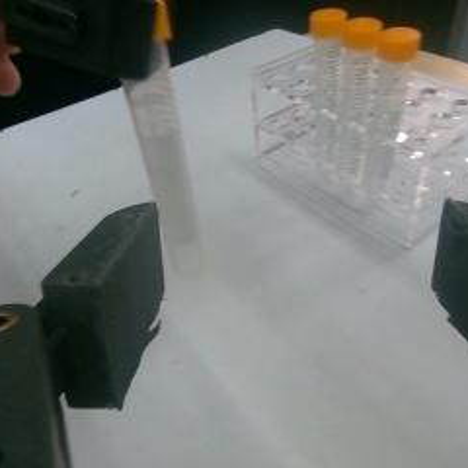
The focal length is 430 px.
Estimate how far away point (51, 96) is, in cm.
52.2
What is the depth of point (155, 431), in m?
0.20
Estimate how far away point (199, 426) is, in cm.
19.8
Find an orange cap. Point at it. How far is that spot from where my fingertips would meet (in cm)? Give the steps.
Where the fingertips would meet: pixel (302, 258), depth ≈ 11.2 cm
Orange cap: pixel (398, 39), depth ≈ 21.4 cm
Forward = object depth - fingertip depth = 21.4 - 11.2 = 10.2 cm
Right of the fingertips ≈ 5.7 cm
Down from the fingertips ≈ -10.5 cm
Distance = √(forward² + right² + down²) = √(10.2² + 5.7² + (-10.5)²) = 15.7 cm
